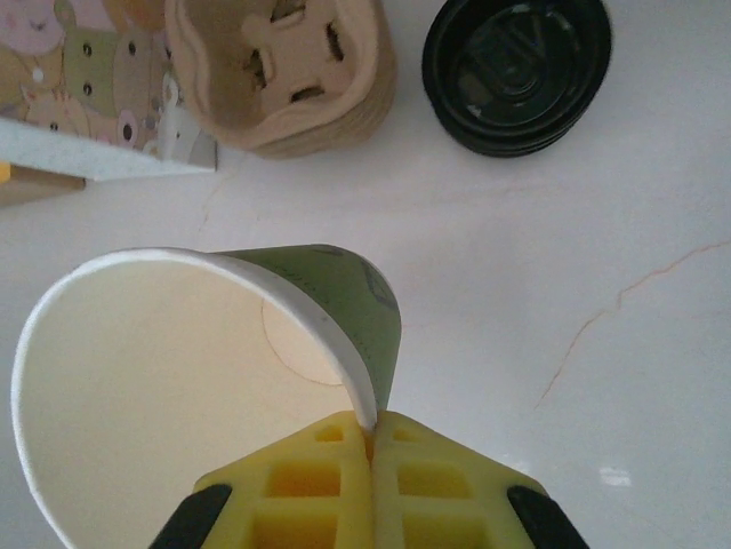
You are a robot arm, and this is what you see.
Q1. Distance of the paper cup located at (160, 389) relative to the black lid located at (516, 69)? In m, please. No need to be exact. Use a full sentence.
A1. distance from the black lid located at (516, 69) to the paper cup located at (160, 389) is roughly 0.23 m

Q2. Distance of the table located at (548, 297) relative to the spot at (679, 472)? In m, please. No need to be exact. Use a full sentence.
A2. distance from the spot at (679, 472) to the table located at (548, 297) is roughly 0.13 m

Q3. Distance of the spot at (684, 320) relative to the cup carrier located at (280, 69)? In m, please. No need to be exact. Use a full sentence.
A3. distance from the cup carrier located at (280, 69) to the spot at (684, 320) is roughly 0.28 m

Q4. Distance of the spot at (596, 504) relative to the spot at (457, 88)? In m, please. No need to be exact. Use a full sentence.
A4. distance from the spot at (457, 88) to the spot at (596, 504) is roughly 0.27 m

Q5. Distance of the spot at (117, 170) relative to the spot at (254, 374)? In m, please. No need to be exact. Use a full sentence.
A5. distance from the spot at (254, 374) to the spot at (117, 170) is roughly 0.24 m

